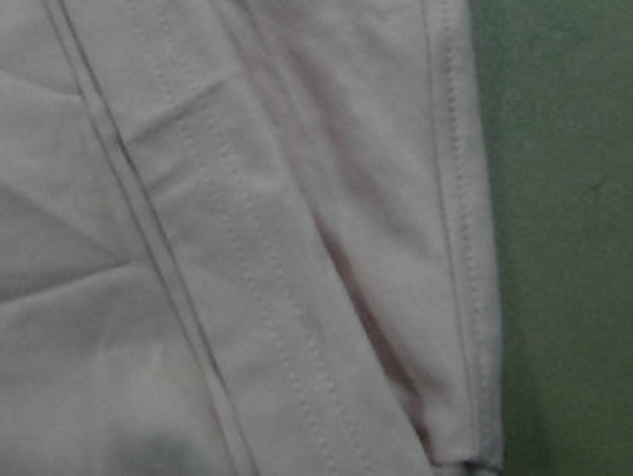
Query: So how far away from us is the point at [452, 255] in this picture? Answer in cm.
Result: around 16.5 cm
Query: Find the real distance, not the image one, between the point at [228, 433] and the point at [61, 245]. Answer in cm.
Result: around 5.4 cm
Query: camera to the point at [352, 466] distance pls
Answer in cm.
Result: around 15.0 cm
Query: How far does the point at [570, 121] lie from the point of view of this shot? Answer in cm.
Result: around 17.1 cm
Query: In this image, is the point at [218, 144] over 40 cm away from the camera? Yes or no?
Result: no
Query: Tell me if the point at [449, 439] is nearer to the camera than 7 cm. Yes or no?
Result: no
